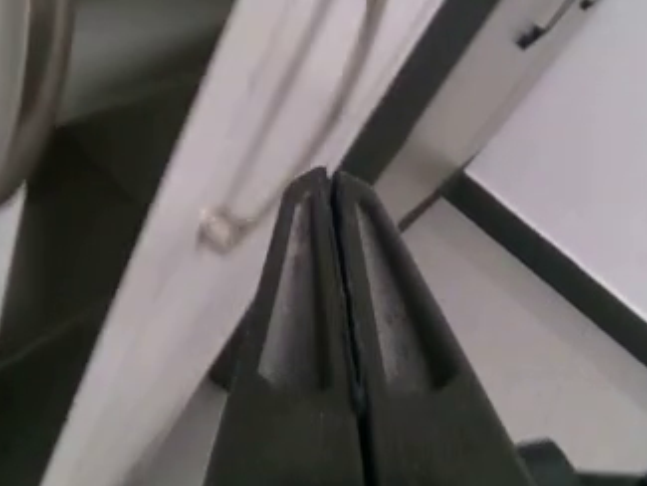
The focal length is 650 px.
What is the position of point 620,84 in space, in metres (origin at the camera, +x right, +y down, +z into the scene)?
(0.508, -0.275, 1.143)

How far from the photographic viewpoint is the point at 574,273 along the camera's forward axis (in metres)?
1.34

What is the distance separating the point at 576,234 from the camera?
4.266 feet

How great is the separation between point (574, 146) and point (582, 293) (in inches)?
12.07

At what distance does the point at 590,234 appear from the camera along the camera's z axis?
1286 millimetres

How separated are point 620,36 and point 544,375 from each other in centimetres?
60.7

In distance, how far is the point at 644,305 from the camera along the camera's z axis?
128.6 centimetres

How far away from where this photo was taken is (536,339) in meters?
1.28

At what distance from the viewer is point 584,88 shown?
1178 mm

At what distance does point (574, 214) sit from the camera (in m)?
1.28

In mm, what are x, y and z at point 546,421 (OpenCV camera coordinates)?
(381, 307, 1160)

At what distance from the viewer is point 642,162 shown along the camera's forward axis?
1.18 metres

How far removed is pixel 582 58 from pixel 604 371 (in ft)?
1.95

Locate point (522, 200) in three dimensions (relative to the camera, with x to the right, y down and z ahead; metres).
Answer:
(0.395, -0.088, 1.331)

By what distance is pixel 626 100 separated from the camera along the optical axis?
1.15 meters
